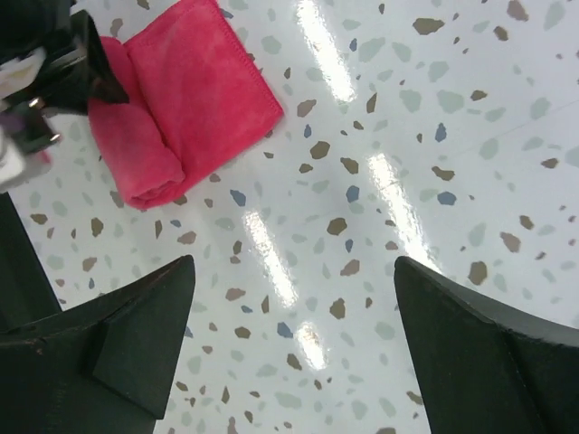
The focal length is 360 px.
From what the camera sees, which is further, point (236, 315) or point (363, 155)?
point (236, 315)

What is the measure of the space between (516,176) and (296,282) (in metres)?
0.214

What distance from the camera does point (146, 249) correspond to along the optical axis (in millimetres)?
359

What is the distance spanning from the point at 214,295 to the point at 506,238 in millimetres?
272

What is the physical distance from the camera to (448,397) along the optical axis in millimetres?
96

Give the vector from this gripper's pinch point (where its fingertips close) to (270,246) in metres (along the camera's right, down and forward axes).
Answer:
(-0.023, 0.005, 0.189)

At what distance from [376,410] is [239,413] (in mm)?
137

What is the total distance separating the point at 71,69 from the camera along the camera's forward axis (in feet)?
0.693

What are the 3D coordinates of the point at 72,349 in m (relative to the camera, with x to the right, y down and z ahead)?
(-0.043, 0.024, 0.067)

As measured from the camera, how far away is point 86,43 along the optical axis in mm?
244

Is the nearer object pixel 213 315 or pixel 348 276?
pixel 348 276

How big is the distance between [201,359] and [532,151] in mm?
362

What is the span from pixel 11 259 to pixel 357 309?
373 mm

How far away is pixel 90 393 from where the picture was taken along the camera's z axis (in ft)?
0.240

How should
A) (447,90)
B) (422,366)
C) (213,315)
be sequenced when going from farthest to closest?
(213,315)
(447,90)
(422,366)

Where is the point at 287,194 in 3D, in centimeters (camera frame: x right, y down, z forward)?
(-0.9, -2.6, 33.2)

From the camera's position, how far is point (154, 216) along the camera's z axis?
35.5cm

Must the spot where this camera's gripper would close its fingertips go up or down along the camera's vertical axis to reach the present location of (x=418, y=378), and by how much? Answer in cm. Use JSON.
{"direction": "down", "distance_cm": 3.5}

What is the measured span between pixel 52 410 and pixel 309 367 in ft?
0.993

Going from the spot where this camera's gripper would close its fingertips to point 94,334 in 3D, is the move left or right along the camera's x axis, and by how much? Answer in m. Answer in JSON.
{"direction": "left", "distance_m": 0.041}

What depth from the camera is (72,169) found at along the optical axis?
36.5cm

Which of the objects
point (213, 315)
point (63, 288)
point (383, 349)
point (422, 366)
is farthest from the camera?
point (63, 288)

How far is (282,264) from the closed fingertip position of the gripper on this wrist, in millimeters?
190

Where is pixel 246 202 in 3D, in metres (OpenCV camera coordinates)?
(-0.048, -0.019, 0.339)

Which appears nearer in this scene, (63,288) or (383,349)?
(383,349)

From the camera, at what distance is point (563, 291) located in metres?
0.301

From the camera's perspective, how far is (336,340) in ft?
1.102
